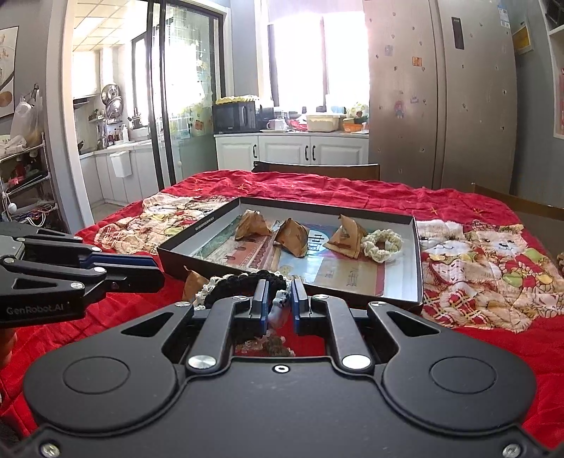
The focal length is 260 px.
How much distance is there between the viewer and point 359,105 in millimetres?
1838

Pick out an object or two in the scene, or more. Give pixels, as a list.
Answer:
- cream crochet scrunchie (382, 243)
- brown packet (194, 285)
- shallow black box (420, 247)

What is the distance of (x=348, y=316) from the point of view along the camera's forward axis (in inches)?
3.11

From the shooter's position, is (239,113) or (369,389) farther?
(239,113)

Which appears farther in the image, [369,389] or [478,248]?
[478,248]

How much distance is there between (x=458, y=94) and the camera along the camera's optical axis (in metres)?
1.055

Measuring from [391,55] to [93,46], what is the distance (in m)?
4.003

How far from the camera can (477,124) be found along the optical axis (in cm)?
106.3

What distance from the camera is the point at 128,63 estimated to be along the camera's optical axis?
2973 mm

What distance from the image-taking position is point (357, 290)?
0.284 meters

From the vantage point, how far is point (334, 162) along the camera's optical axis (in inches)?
74.38

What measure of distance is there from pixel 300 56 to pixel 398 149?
1.468 m

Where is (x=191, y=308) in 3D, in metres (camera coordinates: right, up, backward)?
(-0.031, -0.030, -0.084)

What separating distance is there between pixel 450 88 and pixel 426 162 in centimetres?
45.3

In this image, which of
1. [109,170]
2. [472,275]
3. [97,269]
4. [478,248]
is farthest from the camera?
[109,170]

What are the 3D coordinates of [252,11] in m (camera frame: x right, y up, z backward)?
(-0.277, 2.088, -1.969)

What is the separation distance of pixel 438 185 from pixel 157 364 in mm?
1570

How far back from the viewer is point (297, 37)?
6.702ft
